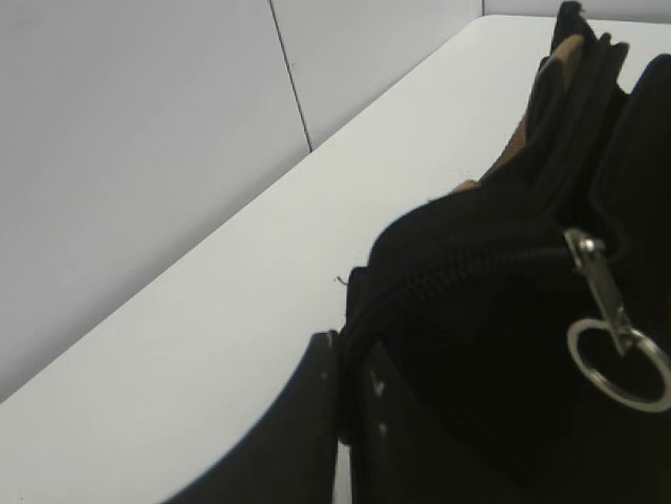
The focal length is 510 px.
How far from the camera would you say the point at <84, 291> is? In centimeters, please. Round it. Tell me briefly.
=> The depth of the point at <84, 291> is 41 centimeters.
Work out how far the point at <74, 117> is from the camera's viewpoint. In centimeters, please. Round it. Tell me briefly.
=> In this image, the depth of the point at <74, 117> is roughly 38 centimeters.
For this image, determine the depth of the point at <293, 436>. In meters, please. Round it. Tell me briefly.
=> In this image, the depth of the point at <293, 436> is roughly 0.08 meters.
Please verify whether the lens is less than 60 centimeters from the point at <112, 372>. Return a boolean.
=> True
